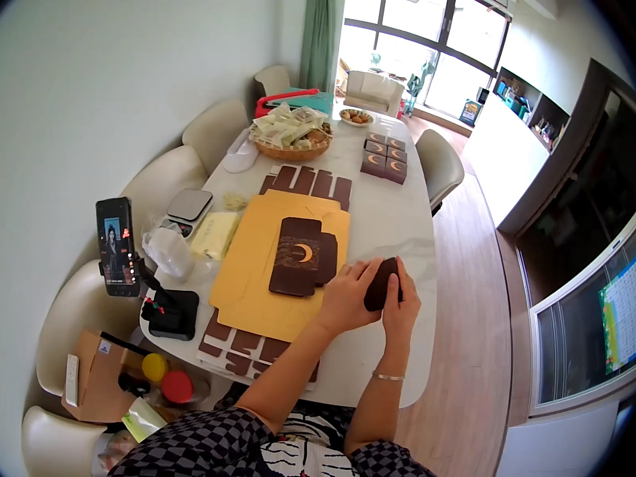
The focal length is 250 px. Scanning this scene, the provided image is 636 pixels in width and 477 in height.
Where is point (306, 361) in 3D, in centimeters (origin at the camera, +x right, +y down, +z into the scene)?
(-1.6, 20.0, 36.2)

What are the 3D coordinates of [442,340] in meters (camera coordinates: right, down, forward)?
(0.774, 0.606, 1.261)

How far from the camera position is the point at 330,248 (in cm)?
60.6

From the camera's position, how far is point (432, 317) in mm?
561

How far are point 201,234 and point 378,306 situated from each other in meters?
0.488

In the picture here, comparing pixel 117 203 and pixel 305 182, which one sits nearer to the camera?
pixel 117 203

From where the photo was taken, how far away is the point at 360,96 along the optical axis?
1624 mm

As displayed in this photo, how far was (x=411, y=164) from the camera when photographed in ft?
3.150

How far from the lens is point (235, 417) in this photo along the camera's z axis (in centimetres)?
25.9

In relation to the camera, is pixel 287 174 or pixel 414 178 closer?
pixel 287 174

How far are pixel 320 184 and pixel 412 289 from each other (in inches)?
19.39

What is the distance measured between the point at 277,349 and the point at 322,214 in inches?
14.89

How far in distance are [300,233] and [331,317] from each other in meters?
0.276

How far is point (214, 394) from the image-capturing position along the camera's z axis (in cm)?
63.0

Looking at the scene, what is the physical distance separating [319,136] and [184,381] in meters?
0.893

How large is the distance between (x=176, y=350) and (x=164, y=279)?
199 mm

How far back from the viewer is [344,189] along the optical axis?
78.6cm

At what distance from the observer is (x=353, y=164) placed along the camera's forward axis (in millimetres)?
885

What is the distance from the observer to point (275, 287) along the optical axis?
533 mm

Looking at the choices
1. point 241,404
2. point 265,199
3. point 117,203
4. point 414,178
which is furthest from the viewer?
point 414,178

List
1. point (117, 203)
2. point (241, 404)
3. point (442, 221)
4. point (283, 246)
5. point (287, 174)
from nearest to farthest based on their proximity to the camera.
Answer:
point (117, 203) → point (241, 404) → point (283, 246) → point (287, 174) → point (442, 221)

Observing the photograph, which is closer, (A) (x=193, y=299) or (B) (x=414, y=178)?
(A) (x=193, y=299)

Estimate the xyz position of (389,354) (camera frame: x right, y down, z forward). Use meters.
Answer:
(0.126, 0.197, 0.374)
